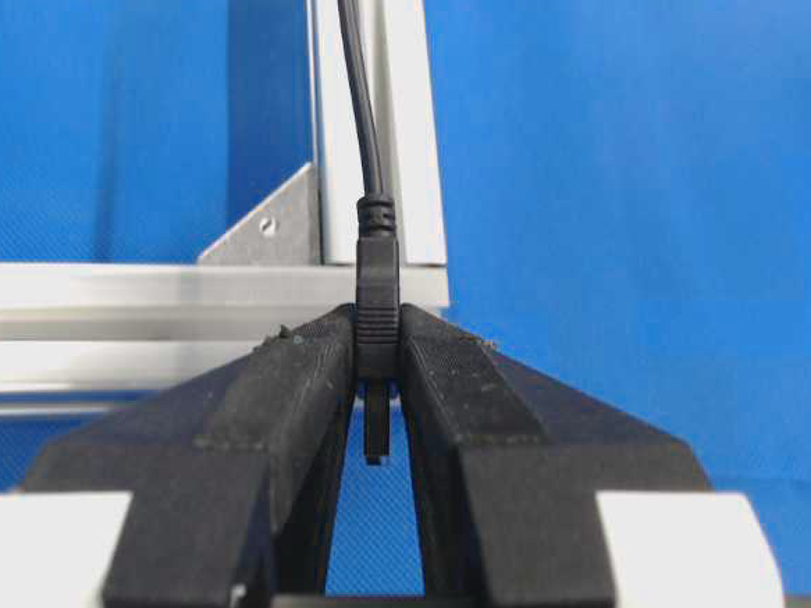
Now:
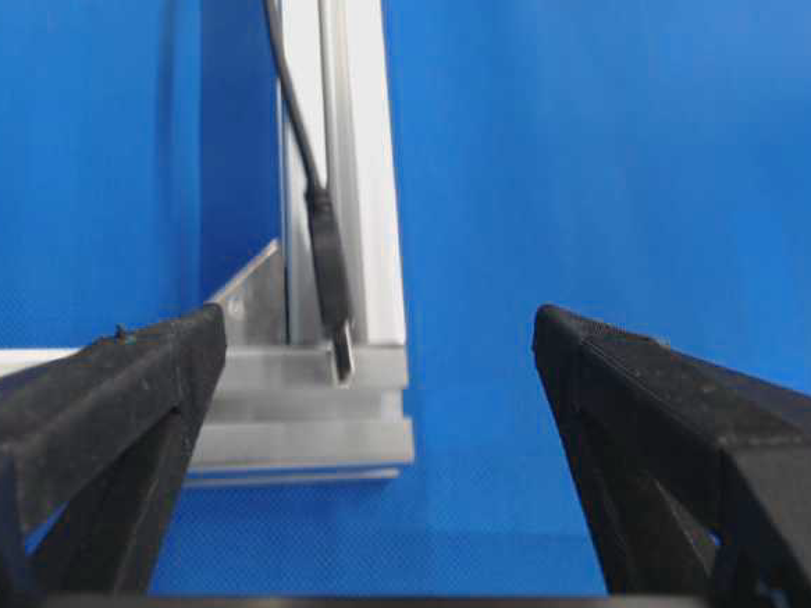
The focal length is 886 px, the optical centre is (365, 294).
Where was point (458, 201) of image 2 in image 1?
[496, 136]
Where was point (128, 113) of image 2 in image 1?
[156, 40]
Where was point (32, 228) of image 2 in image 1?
[56, 153]
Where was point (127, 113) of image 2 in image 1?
[154, 40]
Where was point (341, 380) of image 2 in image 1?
hidden
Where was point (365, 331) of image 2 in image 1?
[405, 251]
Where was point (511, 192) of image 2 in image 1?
[551, 128]
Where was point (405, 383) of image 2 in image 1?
[446, 303]
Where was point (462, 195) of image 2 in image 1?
[500, 130]
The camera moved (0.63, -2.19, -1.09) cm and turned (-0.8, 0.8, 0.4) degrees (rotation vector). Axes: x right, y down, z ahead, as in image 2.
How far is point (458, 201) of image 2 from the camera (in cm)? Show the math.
Match in image 1: (496, 136)
Lens distortion: small
Without the rotation = (496, 136) rotated by (0.8, -0.8, -0.4) degrees = (483, 123)
Parallax in y = 123 - 201 = -78 px
Pixels from centre = 123 - 294 = -171 px
Depth = (focal length × move down - pixels from centre × move ahead) / parallax = (886 × (-2.19) - (-171) × (-1.09)) / (-78) = (-1940.34 - 186.39) / (-78) = -2126.73 / (-78) = 27.3 cm
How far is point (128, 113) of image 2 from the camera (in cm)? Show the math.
Match in image 1: (156, 40)
Lens distortion: small
Without the rotation = (156, 40) rotated by (0.8, -0.8, -0.4) degrees = (140, 27)
Parallax in y = 27 - 113 = -86 px
Pixels from centre = 27 - 294 = -267 px
Depth = (focal length × move down - pixels from centre × move ahead) / parallax = (886 × (-2.19) - (-267) × (-1.09)) / (-86) = (-1940.34 - 291.03) / (-86) = -2231.37 / (-86) = 25.9 cm
